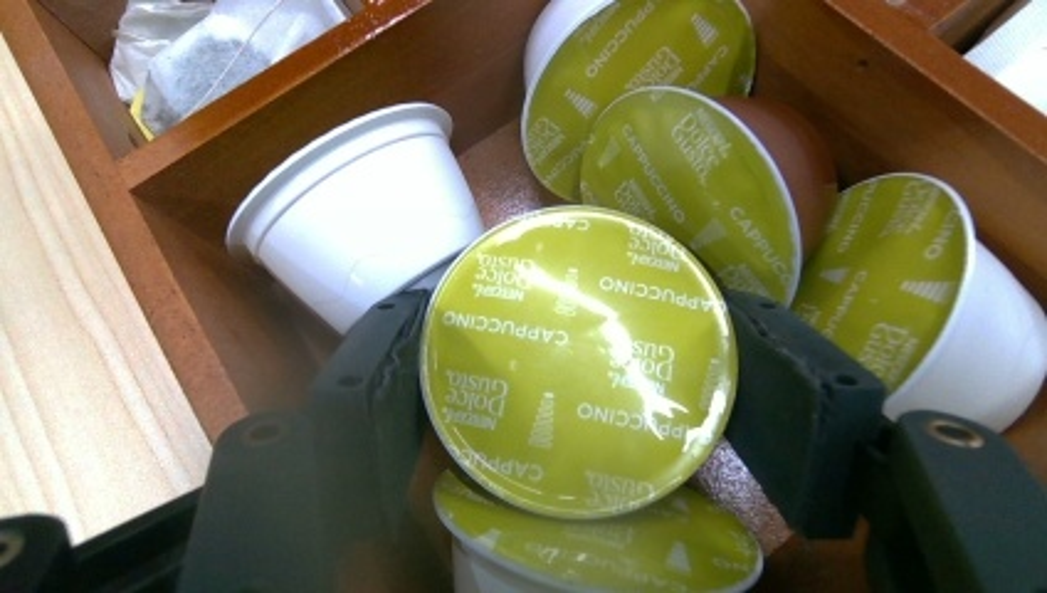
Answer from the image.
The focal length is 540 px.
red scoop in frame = no
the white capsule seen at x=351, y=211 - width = 2.9 centimeters
